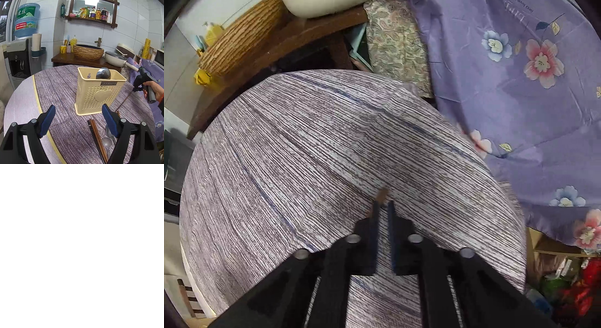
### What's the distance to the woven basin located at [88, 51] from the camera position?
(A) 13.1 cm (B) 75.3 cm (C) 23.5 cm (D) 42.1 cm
B

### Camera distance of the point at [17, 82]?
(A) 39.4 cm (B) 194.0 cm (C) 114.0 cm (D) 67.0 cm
D

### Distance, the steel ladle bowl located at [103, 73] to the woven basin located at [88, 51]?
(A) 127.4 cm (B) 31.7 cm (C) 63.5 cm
C

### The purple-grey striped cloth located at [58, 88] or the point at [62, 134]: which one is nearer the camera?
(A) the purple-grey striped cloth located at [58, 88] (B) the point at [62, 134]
B

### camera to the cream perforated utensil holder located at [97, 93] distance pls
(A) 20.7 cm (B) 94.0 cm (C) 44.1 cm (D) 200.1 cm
A

